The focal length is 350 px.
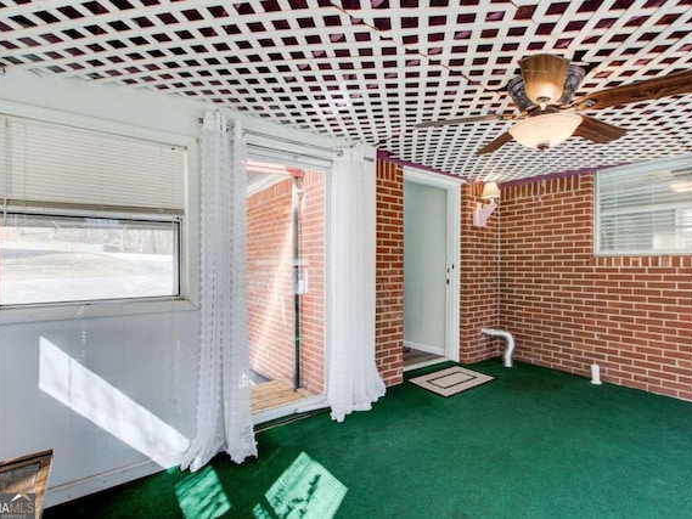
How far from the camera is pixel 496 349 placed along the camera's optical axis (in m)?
4.43

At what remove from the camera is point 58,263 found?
75.6 inches

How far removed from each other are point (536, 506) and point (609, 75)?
2268 millimetres

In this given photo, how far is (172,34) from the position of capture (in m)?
1.52

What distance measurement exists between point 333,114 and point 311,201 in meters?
0.90

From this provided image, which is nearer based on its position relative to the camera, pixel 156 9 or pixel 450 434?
pixel 156 9

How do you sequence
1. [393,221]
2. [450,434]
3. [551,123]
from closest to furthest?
[551,123] < [450,434] < [393,221]

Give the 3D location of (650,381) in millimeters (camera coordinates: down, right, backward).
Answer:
(1152, 2881, -3325)

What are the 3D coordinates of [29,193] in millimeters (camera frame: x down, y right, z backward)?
(-338, -1629, -1815)

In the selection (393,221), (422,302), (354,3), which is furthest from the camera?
(422,302)

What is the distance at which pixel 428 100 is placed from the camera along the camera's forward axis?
2.13m

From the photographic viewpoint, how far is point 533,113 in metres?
1.73

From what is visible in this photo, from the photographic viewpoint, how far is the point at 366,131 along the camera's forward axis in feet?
8.90

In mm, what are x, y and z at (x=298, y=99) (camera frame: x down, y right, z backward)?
(-984, -290, -2155)

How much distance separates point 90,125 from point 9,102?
33 cm

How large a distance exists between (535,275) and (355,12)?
12.2 ft

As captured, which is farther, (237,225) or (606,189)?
(606,189)

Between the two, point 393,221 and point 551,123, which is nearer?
point 551,123

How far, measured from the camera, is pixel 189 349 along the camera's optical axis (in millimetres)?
2207

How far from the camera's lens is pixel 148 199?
2.12 m

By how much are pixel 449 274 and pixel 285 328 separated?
6.86 feet

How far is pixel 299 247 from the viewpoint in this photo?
10.5 ft

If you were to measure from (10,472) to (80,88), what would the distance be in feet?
6.00
